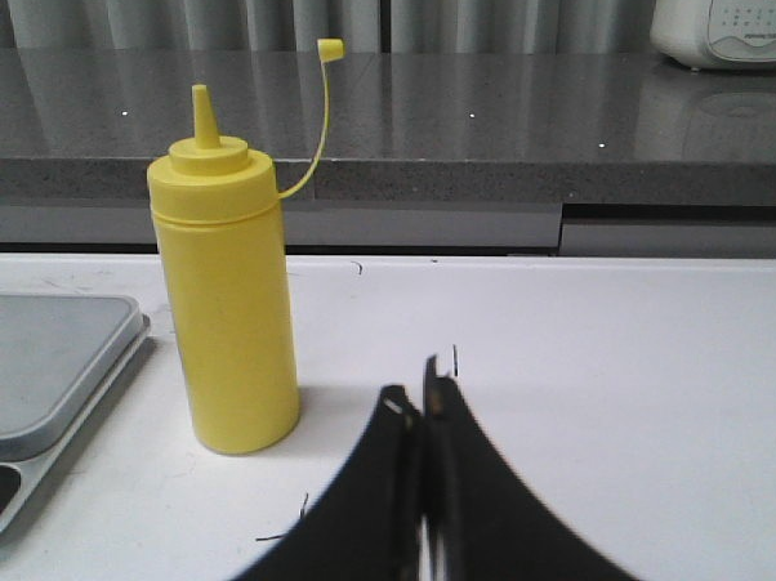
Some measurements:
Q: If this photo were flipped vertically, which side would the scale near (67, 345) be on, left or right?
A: Left
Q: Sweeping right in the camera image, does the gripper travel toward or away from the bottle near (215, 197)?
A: Away from
